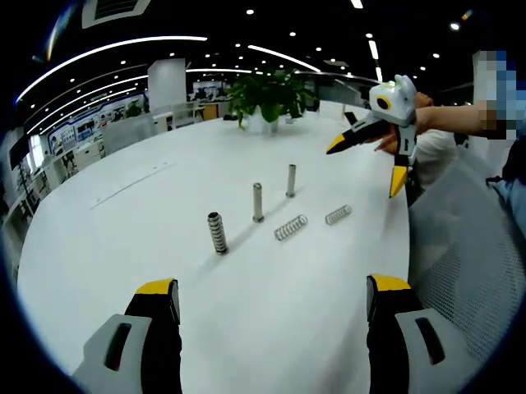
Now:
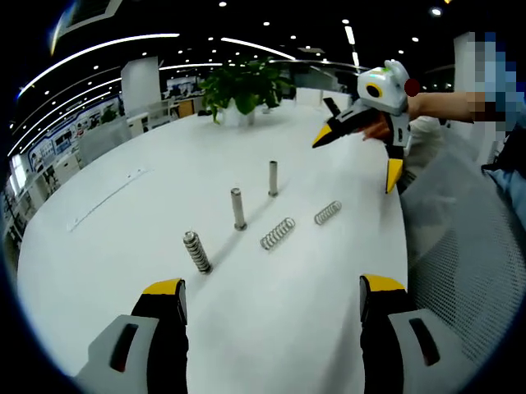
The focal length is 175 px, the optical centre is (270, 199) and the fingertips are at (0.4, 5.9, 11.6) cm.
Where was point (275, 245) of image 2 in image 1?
[288, 238]
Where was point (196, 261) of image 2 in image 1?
[215, 241]
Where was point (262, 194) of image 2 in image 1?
[280, 195]
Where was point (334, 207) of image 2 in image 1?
[344, 210]
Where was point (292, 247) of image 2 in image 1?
[303, 242]
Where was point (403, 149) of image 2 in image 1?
[408, 158]
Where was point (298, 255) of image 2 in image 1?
[308, 249]
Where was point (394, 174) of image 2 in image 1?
[398, 180]
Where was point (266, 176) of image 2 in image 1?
[285, 178]
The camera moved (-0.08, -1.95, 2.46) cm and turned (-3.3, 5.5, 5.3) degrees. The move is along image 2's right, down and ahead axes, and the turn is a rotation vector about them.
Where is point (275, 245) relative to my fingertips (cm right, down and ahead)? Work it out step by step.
Same point in image 1: (288, 238)
Lens distortion: small
Corrected for the turn = (288, 238) rotated by (3.3, -5.5, -5.3) degrees = (274, 226)
Disparity in y = 226 - 245 = -19 px
Pixels from centre = 226 - 199 = 27 px
Depth = (focal length * move down - pixels from centre * move ahead) / disparity = (175 * (-1.95) - 27 * 2.46) / (-19) = (-341.25 - 66.42) / (-19) = -407.67 / (-19) = 21.5 cm
Right of the camera ≈ 0.7 cm
Down from the camera ≈ 5.9 cm
Offset = (right, down, depth) - fingertips = (0.7, 5.9, 21.5) - (0.4, 5.9, 11.6) = (0.3, 0.0, 9.9) cm
Would closing now pinch that exact spot? no
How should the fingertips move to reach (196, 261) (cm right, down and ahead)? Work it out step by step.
Same point in image 1: (215, 241)
Lens distortion: too large to triangulate
Depth ≈ 16.0 cm
Right of the camera ≈ -7.6 cm
Down from the camera ≈ 6.4 cm
Offset = (right, down, depth) - fingertips = (-7.6, 6.4, 16.0) - (0.4, 5.9, 11.6) = (-8.0, 0.5, 4.4) cm
Would closing now pinch that exact spot? no
